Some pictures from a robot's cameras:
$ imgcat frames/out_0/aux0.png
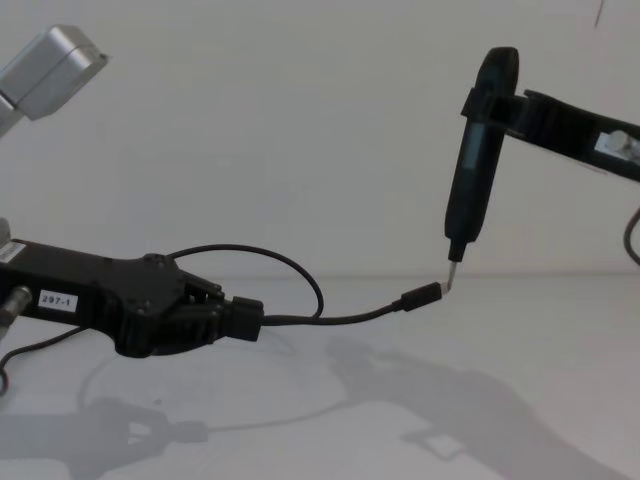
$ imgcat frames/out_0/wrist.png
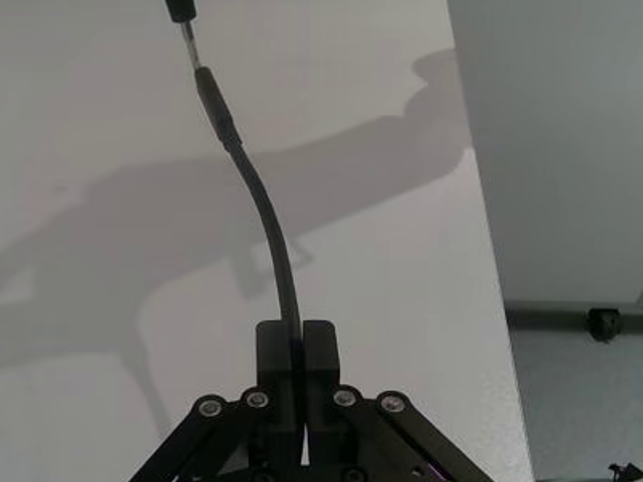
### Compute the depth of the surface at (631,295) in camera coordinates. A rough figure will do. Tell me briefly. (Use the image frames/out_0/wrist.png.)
Somewhere near 1181mm.

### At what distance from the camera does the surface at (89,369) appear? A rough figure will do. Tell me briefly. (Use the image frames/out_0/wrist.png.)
About 275mm.

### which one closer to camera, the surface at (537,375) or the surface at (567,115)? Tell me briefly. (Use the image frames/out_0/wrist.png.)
The surface at (567,115) is nearer the lens.

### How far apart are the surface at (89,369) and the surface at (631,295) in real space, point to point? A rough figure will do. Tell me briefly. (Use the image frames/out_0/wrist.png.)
Roughly 1125mm in a straight line.

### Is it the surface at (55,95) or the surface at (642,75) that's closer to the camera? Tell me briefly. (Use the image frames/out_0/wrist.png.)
The surface at (55,95) sits closer.

